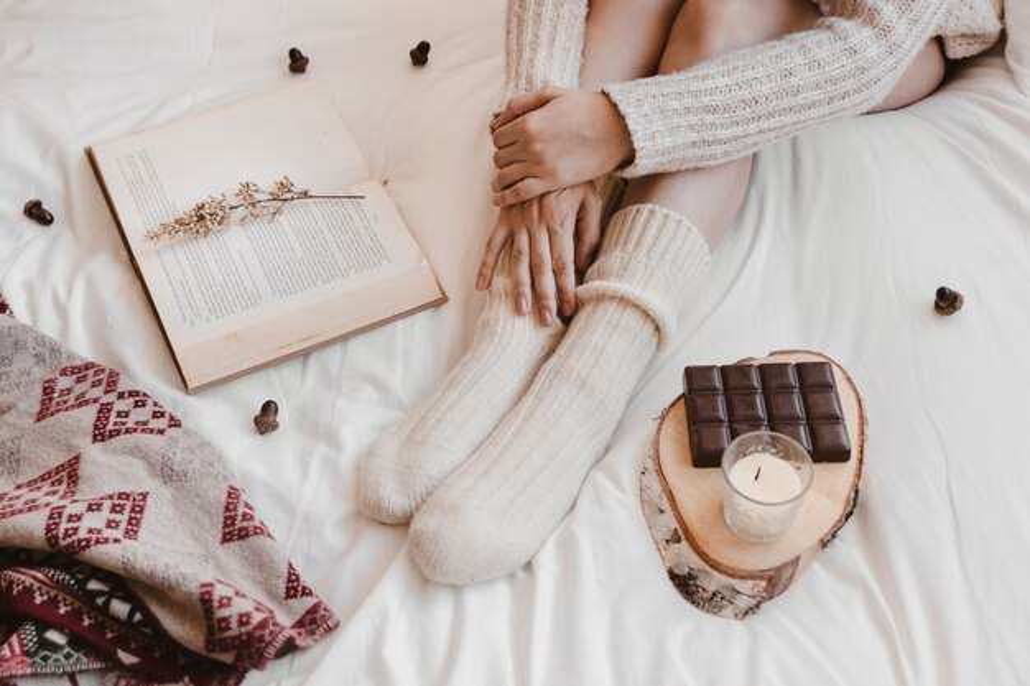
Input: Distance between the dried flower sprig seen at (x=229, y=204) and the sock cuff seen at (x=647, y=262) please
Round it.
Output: ~15 in
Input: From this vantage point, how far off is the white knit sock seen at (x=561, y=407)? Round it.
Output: ~46 in
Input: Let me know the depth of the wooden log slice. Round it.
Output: ~42 in
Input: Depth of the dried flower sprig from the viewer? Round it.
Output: ~51 in
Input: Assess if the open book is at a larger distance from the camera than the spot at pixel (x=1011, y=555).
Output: Yes
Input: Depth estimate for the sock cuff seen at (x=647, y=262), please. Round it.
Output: ~47 in
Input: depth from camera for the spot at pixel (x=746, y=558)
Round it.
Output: ~41 in
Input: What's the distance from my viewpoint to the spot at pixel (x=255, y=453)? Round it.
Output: ~46 in
